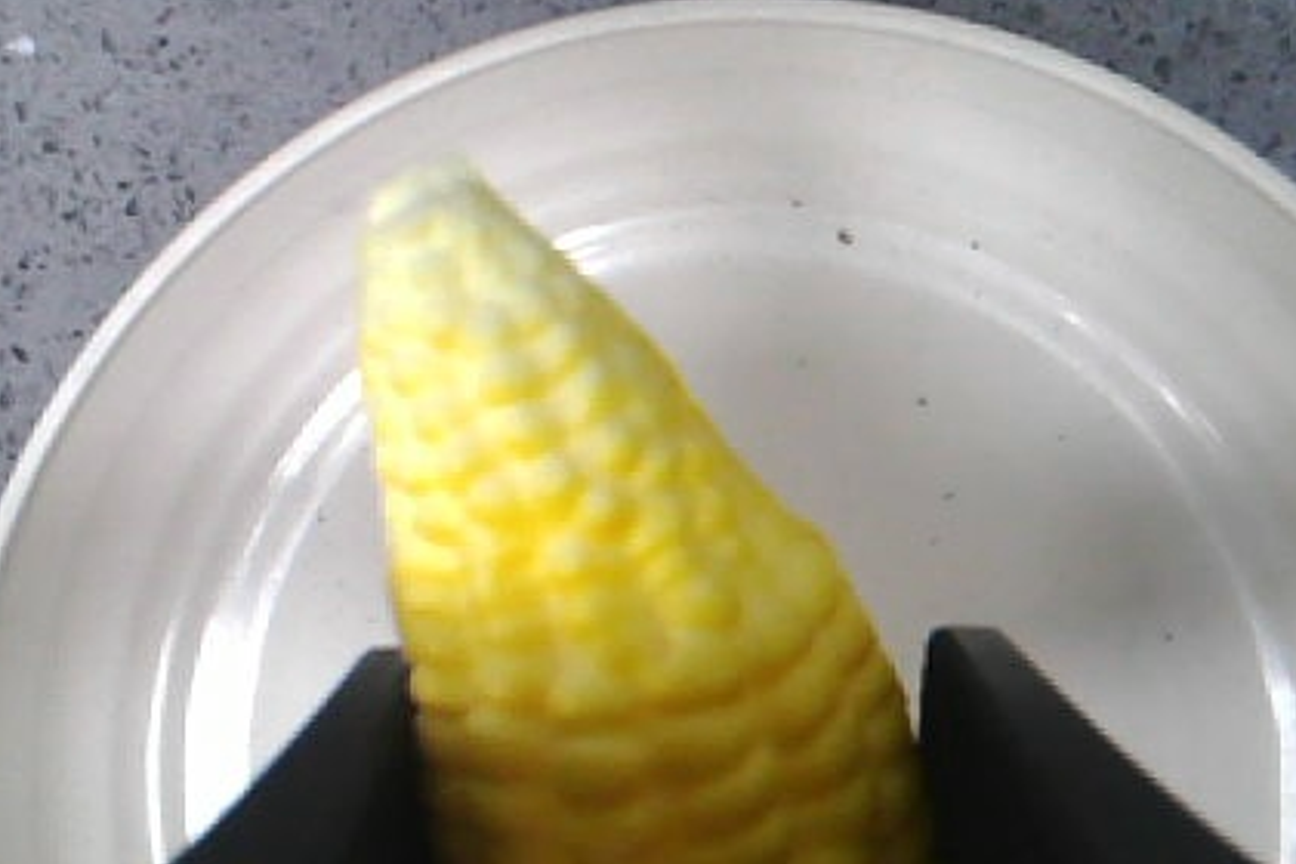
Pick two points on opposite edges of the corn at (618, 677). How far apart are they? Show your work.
Physical span: about 3.2 cm
Edges: (422, 711), (873, 635)
Span in the image = sqrt((873 - 422)^2 + (711 - 635)^2) = 457 px
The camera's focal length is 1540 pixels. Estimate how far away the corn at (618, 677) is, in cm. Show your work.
Distance from the camera = focal length * physical span / span in the image = 1540 * 3.2 / 457 = 10.8 cm
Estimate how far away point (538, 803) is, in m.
0.103
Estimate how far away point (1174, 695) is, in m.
0.194
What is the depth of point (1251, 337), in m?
0.185
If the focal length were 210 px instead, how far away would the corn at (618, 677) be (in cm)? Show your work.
Distance from the camera = focal length * physical span / span in the image = 210 * 3.2 / 457 = 1.5 cm
